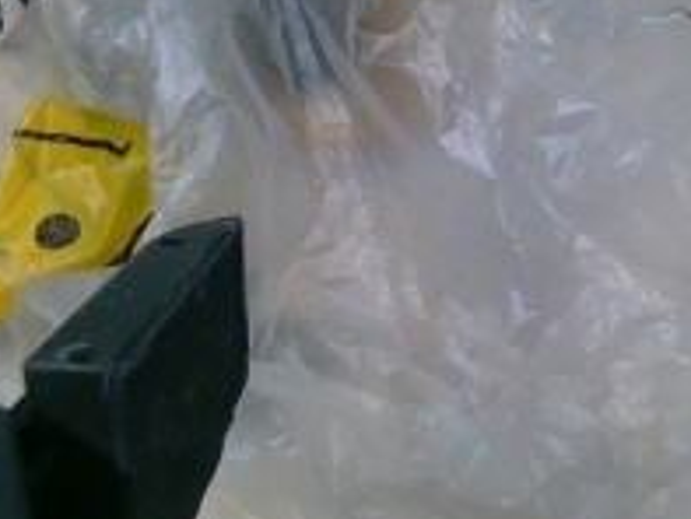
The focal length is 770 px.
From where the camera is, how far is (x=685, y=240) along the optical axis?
0.22m

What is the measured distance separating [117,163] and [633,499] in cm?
16.7

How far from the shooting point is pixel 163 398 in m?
0.07

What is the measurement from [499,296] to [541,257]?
0.058 ft

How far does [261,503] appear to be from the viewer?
7.56 inches

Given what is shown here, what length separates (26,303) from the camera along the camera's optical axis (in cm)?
21.2

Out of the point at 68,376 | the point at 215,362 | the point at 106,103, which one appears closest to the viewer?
the point at 68,376

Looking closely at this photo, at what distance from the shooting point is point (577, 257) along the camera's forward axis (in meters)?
0.22

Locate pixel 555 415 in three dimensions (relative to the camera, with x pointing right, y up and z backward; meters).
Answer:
(0.055, -0.041, -0.198)

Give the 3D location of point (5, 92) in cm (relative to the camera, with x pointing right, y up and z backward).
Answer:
(-12.6, 6.3, -29.5)

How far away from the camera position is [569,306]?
0.700 ft

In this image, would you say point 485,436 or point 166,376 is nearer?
point 166,376

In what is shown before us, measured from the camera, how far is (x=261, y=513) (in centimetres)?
19.2

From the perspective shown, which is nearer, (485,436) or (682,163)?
(485,436)

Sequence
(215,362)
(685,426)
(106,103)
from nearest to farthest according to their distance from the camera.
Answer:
(215,362)
(685,426)
(106,103)

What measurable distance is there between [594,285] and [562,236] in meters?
0.02

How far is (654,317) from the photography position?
21.0 centimetres

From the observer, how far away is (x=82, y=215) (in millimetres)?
224

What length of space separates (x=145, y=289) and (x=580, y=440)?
0.15 metres

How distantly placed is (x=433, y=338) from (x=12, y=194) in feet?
0.42

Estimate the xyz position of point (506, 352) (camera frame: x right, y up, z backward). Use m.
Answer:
(0.045, -0.025, -0.208)

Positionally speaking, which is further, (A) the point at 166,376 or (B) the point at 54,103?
(B) the point at 54,103
